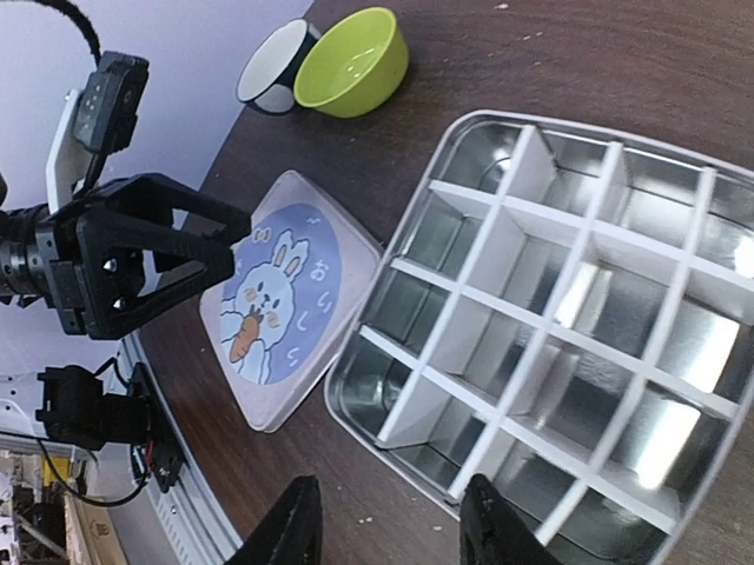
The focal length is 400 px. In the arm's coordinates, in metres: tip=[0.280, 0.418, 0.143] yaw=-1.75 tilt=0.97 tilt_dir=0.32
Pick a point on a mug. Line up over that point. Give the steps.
Mug: at (268, 77)
Where the gripper would land: (527, 457)
Error right in the picture ≈ -0.175 m
Error up in the picture ≈ 0.343 m
Picture right, in the arm's axes = (cos(yaw), sin(yaw)) = (cos(-1.75), sin(-1.75)) = (-0.178, -0.984)
Picture up, in the arm's axes = (-sin(yaw), cos(yaw)) = (0.984, -0.178)
Move = error right * picture right + error up * picture up = -0.175 * (-0.178, -0.984) + 0.343 * (0.984, -0.178) = (0.369, 0.111) m
Goal = tip + move = (0.280, 0.418) + (0.369, 0.111) = (0.649, 0.529) m
Length of the move = sqrt(0.369^2 + 0.111^2) = 0.385 m
Already lined up (within 0.02 m)? 0.385 >= 0.02, so no
